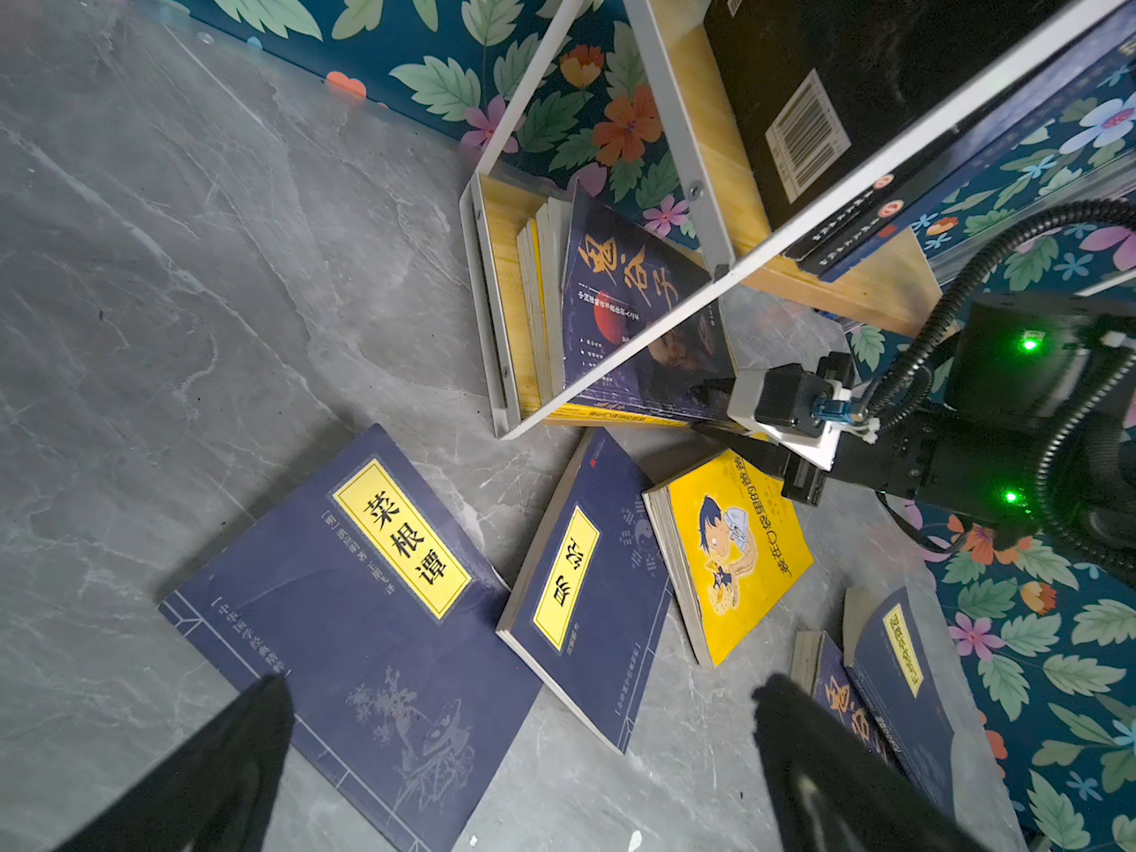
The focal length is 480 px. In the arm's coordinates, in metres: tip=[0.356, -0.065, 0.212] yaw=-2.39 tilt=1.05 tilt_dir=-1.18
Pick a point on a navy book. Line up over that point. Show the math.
Navy book: at (353, 596)
Going straight down, the gripper lands at: (323, 704)
Error right in the image ≈ 0.005 m
Error up in the image ≈ 0.047 m
Image right, in the arm's axes = (cos(yaw), sin(yaw)) = (cos(-2.39), sin(-2.39)) = (-0.731, -0.683)
Image up, in the arm's axes = (-sin(yaw), cos(yaw)) = (0.683, -0.731)
Move = error right * image right + error up * image up = 0.005 * (-0.731, -0.683) + 0.047 * (0.683, -0.731) = (0.028, -0.038) m
Goal = tip + move = (0.356, -0.065) + (0.028, -0.038) = (0.384, -0.103) m
Length of the move = sqrt(0.028^2 + (-0.038)^2) = 0.047 m
Lined up already (within 0.02 m)? 0.047 >= 0.02, so no
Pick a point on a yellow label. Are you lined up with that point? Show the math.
Yellow label: at (372, 498)
Going straight down, the gripper lands at: (323, 704)
Error right in the image ≈ 0.006 m
Error up in the image ≈ 0.096 m
Image right, in the arm's axes = (cos(yaw), sin(yaw)) = (cos(-2.39), sin(-2.39)) = (-0.731, -0.683)
Image up, in the arm's axes = (-sin(yaw), cos(yaw)) = (0.683, -0.731)
Move = error right * image right + error up * image up = 0.006 * (-0.731, -0.683) + 0.096 * (0.683, -0.731) = (0.061, -0.074) m
Goal = tip + move = (0.356, -0.065) + (0.061, -0.074) = (0.417, -0.139) m
Length of the move = sqrt(0.061^2 + (-0.074)^2) = 0.096 m
Lined up (within 0.02 m)? 0.096 >= 0.02, so no
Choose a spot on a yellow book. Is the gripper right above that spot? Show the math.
Yellow book: at (722, 516)
Going straight down, the gripper lands at: (323, 704)
Error right in the image ≈ 0.316 m
Error up in the image ≈ 0.134 m
Image right, in the arm's axes = (cos(yaw), sin(yaw)) = (cos(-2.39), sin(-2.39)) = (-0.731, -0.683)
Image up, in the arm's axes = (-sin(yaw), cos(yaw)) = (0.683, -0.731)
Move = error right * image right + error up * image up = 0.316 * (-0.731, -0.683) + 0.134 * (0.683, -0.731) = (-0.139, -0.314) m
Goal = tip + move = (0.356, -0.065) + (-0.139, -0.314) = (0.217, -0.379) m
Length of the move = sqrt((-0.139)^2 + (-0.314)^2) = 0.343 m
Lined up (within 0.02 m)? 0.343 >= 0.02, so no
